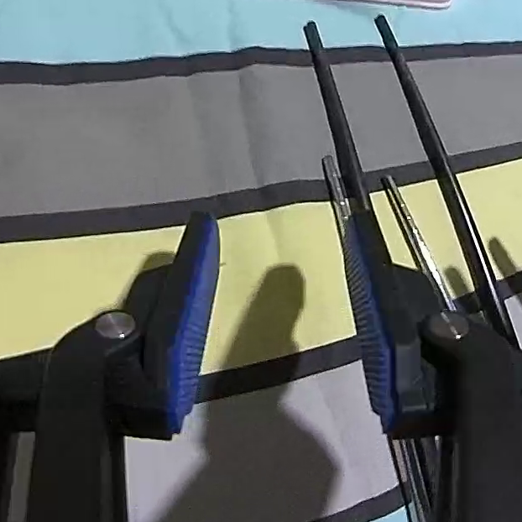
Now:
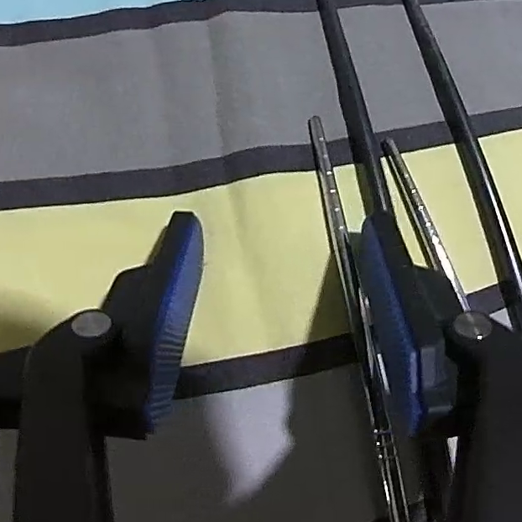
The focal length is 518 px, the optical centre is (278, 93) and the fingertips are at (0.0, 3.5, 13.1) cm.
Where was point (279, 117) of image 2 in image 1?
[301, 155]
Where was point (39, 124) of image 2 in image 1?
[94, 159]
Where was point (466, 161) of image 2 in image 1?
[446, 193]
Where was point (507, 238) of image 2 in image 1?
[481, 255]
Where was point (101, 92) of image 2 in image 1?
[144, 131]
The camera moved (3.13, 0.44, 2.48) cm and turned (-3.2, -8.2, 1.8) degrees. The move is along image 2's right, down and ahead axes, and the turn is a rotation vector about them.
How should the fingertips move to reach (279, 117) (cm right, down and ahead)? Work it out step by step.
Same point in image 1: (301, 155)
Lens distortion: small
Corrected for the turn = (301, 155) rotated by (3.2, 8.2, -1.8) degrees = (377, 125)
Shift in x = 377 - 279 = 98 px
Pixels from centre = 377 - 278 = 99 px
Depth = (focal length * move right - pixels from centre * move ahead) / shift = (518 * 3.13 - 99 * 2.48) / 98 = (1621.34 - 245.52) / 98 = 1375.82 / 98 = 14.0 cm
Right of the camera = (x - centre x) * depth / focal length = (279 - 278) * 14.0 / 518 = 0.0 cm
Down from the camera = (y - centre y) * depth / focal length = (117 - 93) * 14.0 / 518 = 0.6 cm
From the fingertips = (right, down, depth) - fingertips = (0.0, 0.6, 14.0) - (0.0, 3.5, 13.1) = (0.0, -2.9, 0.9) cm
Between the fingers? no
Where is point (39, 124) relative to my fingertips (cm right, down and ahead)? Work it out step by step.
Same point in image 1: (94, 159)
Lens distortion: noticeable, but triangulation still works here
Corrected for the turn = (94, 159) rotated by (3.2, 8.2, -1.8) degrees = (176, 132)
Shift in x = 176 - 39 = 137 px
Pixels from centre = 176 - 278 = -102 px
Depth = (focal length * move right - pixels from centre * move ahead) / shift = (518 * 3.13 - (-102) * 2.48) / 137 = (1621.34 - (-252.96)) / 137 = 1874.3 / 137 = 13.7 cm
Right of the camera: about -6.8 cm
Down from the camera: about 0.9 cm
From the fingertips = (right, down, depth) - fingertips = (-6.8, 0.9, 13.7) - (0.0, 3.5, 13.1) = (-6.8, -2.6, 0.6) cm
Between the fingers? no
